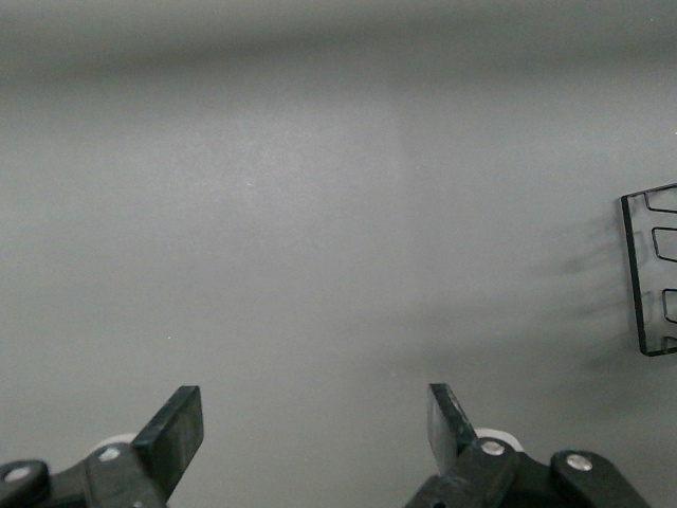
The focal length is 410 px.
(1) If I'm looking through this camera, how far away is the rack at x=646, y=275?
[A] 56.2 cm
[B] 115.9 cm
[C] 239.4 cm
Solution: A
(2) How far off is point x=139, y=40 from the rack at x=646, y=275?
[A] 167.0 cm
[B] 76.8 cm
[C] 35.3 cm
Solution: B
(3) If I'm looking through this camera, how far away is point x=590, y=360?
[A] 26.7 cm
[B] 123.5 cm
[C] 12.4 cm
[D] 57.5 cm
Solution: D
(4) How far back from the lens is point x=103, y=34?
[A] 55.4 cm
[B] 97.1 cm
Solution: A
